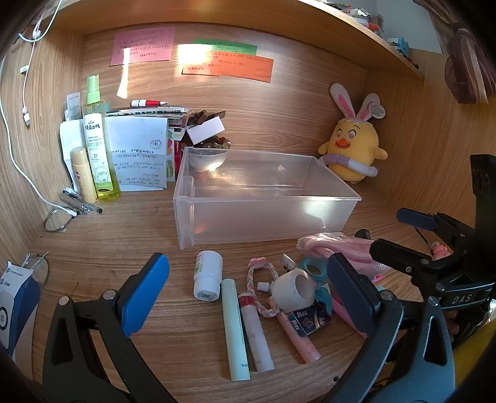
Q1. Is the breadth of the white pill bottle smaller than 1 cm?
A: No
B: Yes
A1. A: No

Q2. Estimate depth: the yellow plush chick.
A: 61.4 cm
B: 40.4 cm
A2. B: 40.4 cm

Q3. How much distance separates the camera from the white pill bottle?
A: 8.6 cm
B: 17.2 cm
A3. B: 17.2 cm

